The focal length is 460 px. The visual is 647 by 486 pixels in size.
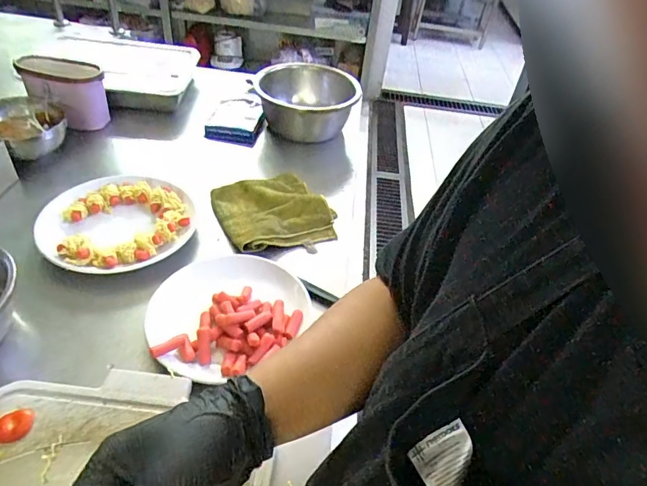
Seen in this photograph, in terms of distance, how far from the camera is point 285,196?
0.882 metres

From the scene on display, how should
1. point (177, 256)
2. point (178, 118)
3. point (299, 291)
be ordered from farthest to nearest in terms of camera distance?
point (178, 118), point (177, 256), point (299, 291)

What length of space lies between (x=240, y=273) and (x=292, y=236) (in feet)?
0.448

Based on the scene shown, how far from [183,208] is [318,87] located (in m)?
0.531

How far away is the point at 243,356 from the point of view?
0.621 meters

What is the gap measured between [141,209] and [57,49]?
98.8 cm

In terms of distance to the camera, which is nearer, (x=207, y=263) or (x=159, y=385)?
(x=159, y=385)

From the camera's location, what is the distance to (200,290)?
71.0 cm

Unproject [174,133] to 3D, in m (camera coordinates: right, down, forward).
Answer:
(-0.439, -0.323, 1.340)

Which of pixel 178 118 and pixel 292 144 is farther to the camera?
pixel 178 118

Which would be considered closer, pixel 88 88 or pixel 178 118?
pixel 88 88

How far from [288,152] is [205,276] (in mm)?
462

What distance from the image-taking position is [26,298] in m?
0.690

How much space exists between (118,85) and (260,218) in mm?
591

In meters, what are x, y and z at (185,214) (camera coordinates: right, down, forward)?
(-0.251, -0.052, 0.827)

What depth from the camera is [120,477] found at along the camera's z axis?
0.862 ft

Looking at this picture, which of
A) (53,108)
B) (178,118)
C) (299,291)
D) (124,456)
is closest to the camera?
(124,456)

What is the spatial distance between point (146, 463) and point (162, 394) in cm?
32.0

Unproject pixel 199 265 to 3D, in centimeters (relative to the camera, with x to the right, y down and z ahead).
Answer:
(-19.4, 3.4, 71.1)

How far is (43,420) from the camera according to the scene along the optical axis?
528 millimetres

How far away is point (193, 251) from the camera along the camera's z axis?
79.1cm

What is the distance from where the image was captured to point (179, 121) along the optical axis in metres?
1.290

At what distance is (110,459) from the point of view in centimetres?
26.7
